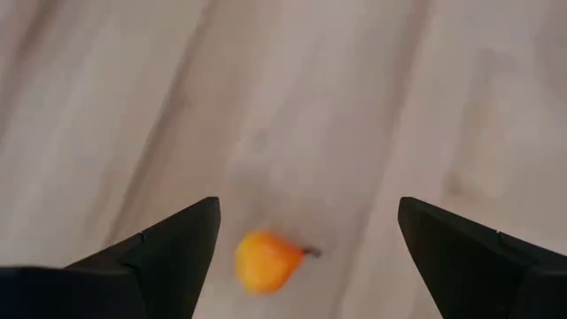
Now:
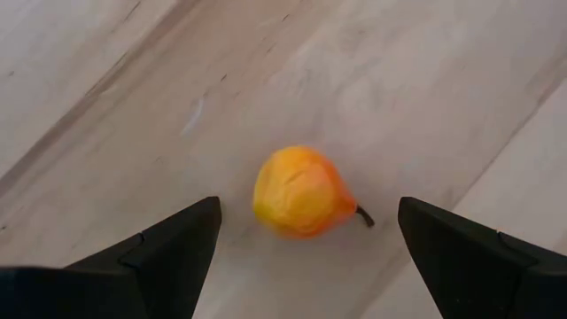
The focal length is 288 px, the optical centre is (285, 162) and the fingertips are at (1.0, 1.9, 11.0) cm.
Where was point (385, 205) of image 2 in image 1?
[323, 237]
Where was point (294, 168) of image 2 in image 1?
[255, 252]
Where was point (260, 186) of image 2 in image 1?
[240, 271]
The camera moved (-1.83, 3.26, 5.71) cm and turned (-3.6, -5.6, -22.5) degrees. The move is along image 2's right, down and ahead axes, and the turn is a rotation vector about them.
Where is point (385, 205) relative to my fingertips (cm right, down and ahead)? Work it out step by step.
Same point in image 1: (323, 237)
Lens distortion: small
Without the rotation = (323, 237) rotated by (3.6, 5.6, 22.5) degrees = (322, 233)
Shift in x = 322 - 385 = -63 px
Pixels from centre = 322 - 285 = 37 px
Depth = (focal length · move right - pixels from centre · move ahead) / shift = (288 · (-1.83) - 37 · 5.71) / (-63) = (-527.04 - 211.27) / (-63) = -738.31 / (-63) = 11.7 cm
Right of the camera = (x - centre x) · depth / focal length = (385 - 285) · 11.7 / 288 = 4.1 cm
Down from the camera = (y - centre y) · depth / focal length = (205 - 162) · 11.7 / 288 = 1.7 cm
From the fingertips = (right, down, depth) - fingertips = (4.1, 1.7, 11.7) - (1.0, 1.9, 11.0) = (3.1, -0.2, 0.7) cm
If I closed now, would that point be between the fingertips? maybe
